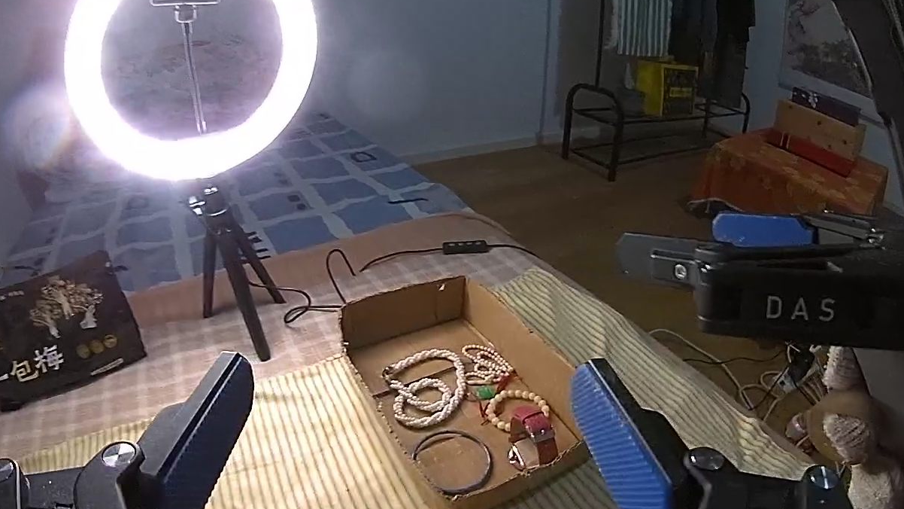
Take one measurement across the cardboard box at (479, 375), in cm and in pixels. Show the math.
True size ~ 18.0 cm
Opposite edges: (383, 425), (545, 343)
Size in pixels = sqrt((545 - 383)**2 + (425 - 343)**2) = 182 px
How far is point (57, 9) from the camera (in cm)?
109.0
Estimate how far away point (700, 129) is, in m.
2.711
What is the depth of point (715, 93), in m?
2.114
